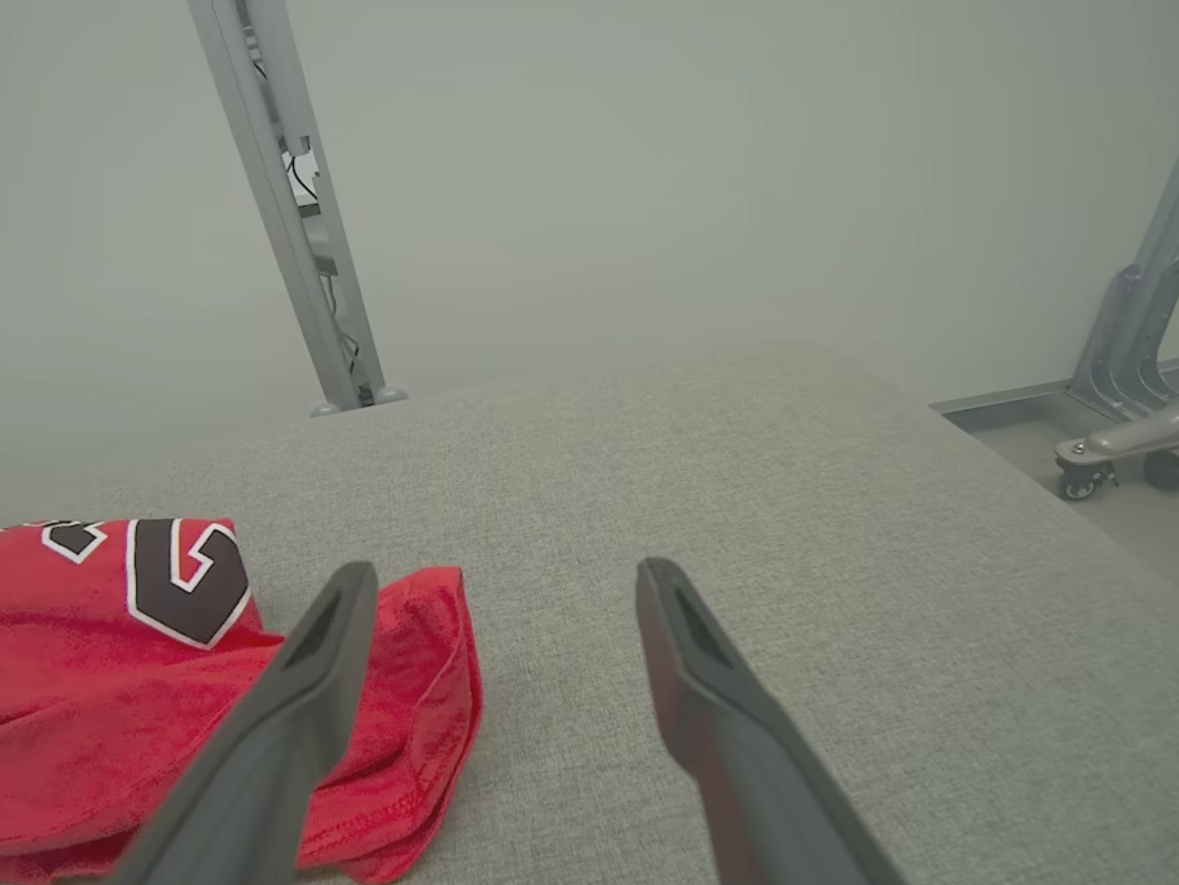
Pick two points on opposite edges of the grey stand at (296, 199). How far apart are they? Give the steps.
Actual size: about 7.4 cm
Opposite edges: (261, 210), (334, 188)
Size in pixels = sqrt((334 - 261)^2 + (210 - 188)^2) = 76 px
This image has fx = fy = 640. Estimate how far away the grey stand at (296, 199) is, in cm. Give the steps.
Distance = focal length * actual size / size in pixels = 640 * 7.4 / 76 = 62.3 cm
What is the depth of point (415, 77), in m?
0.579
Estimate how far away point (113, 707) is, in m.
0.196
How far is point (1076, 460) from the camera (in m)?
0.755
